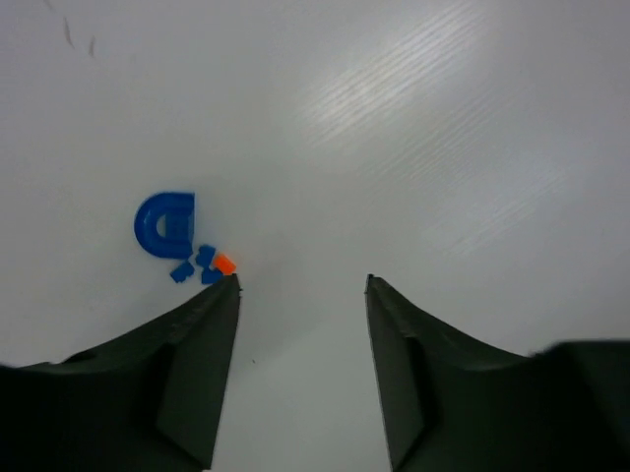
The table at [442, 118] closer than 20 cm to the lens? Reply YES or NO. NO
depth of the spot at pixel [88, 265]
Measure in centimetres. 28.9 cm
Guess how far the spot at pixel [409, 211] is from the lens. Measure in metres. 0.301 m
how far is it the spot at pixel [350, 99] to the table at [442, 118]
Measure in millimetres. 71 mm
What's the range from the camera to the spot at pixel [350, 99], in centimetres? 28.1 cm
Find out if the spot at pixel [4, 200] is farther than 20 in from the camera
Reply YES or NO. NO
